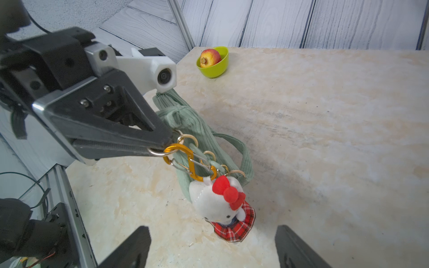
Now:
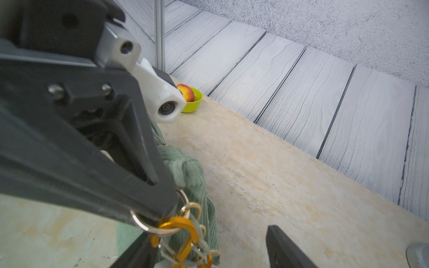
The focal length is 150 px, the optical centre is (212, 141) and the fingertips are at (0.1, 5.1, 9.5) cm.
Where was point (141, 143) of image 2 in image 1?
[140, 110]
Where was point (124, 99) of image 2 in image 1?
[120, 88]
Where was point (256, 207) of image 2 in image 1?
[303, 142]
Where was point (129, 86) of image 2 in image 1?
[119, 78]
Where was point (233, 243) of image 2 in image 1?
[276, 179]
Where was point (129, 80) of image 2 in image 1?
[118, 74]
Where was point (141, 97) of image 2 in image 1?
[130, 81]
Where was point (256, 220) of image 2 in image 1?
[303, 155]
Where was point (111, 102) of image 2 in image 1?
[114, 94]
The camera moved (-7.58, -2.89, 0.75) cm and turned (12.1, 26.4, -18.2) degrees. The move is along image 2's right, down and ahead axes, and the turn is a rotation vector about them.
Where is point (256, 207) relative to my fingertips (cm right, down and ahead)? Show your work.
In image 1: (303, 142)
Lens distortion: small
With the camera's turn undone = (303, 142) rotated by (-12.1, -26.4, 18.2) degrees = (218, 187)
Shift in x = 218 - 256 = -38 px
Pixels from centre = 218 - 212 = 6 px
Depth = (focal length · move right - pixels from centre · move ahead) / shift = (150 · (-7.58) - 6 · 0.75) / (-38) = (-1137 - 4.5) / (-38) = -1141.5 / (-38) = 30.0 cm
Right of the camera ≈ 8.8 cm
Down from the camera ≈ 12.2 cm
Offset = (right, down, depth) - fingertips = (8.8, 12.2, 30.0) - (0.1, 5.1, 9.5) = (8.7, 7.1, 20.5) cm
If I closed now, would that point be between the fingertips? no
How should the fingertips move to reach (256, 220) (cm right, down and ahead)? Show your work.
In image 1: (303, 155)
Lens distortion: small
With the camera's turn undone = (303, 155) rotated by (-12.1, -26.4, 18.2) degrees = (215, 199)
Shift in x = 215 - 256 = -41 px
Pixels from centre = 215 - 212 = 3 px
Depth = (focal length · move right - pixels from centre · move ahead) / shift = (150 · (-7.58) - 3 · 0.75) / (-41) = (-1137 - 2.25) / (-41) = -1139.25 / (-41) = 27.8 cm
Right of the camera ≈ 8.2 cm
Down from the camera ≈ 13.6 cm
Offset = (right, down, depth) - fingertips = (8.2, 13.6, 27.8) - (0.1, 5.1, 9.5) = (8.1, 8.5, 18.3) cm
If I closed now, would that point be between the fingertips? no
